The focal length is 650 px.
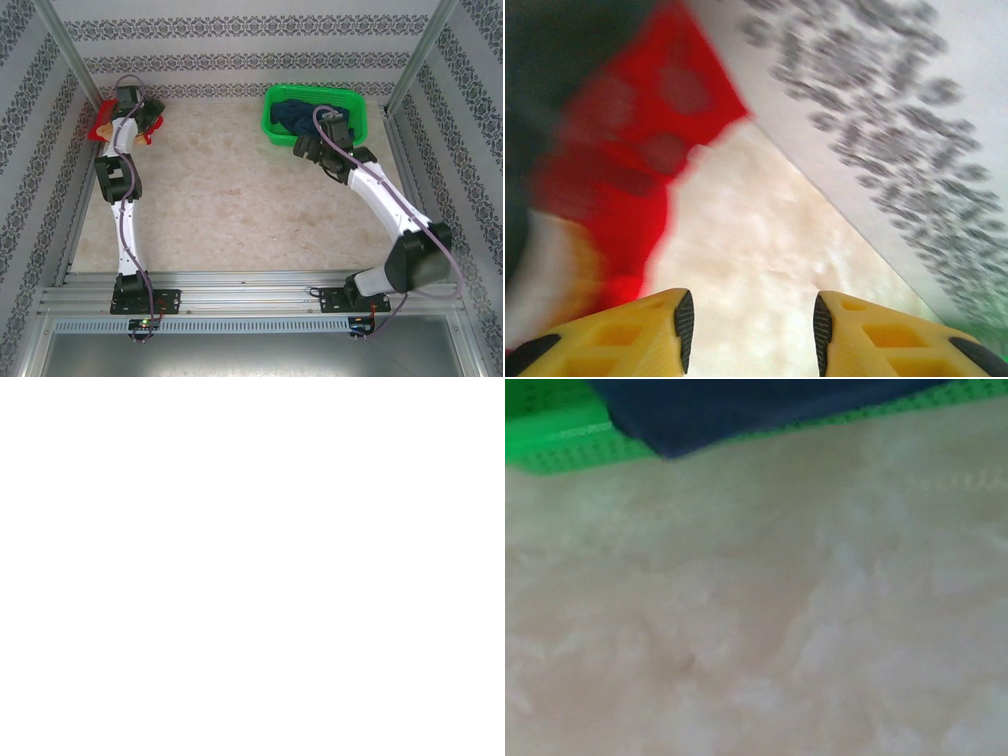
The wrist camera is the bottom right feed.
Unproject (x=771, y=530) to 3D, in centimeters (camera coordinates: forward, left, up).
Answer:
(30.5, -0.6, 1.7)

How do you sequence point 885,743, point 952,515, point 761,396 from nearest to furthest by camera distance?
point 761,396
point 885,743
point 952,515

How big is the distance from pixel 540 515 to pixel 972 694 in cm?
22.2

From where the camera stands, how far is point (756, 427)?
0.677ft

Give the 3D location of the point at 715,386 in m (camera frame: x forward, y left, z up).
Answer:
(0.191, 0.012, 0.053)

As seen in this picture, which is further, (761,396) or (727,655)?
(727,655)

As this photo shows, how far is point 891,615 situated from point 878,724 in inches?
1.81

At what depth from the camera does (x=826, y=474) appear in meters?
0.31

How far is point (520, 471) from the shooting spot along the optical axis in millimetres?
335

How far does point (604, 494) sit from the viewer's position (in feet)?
1.06

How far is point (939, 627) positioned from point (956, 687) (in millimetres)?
26

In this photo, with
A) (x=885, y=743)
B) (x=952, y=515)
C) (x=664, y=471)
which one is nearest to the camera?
(x=885, y=743)

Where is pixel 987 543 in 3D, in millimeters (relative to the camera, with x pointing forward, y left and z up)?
(288, -97, 10)

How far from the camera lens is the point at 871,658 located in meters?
0.28

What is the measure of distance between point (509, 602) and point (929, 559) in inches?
8.01

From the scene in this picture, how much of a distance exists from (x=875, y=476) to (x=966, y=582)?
0.202 feet

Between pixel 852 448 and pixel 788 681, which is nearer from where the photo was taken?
pixel 788 681

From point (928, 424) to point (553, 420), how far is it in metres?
0.17

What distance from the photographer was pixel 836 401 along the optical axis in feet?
0.68

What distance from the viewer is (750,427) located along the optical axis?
205mm

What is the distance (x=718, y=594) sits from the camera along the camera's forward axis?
301 mm

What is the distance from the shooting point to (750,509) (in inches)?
12.19
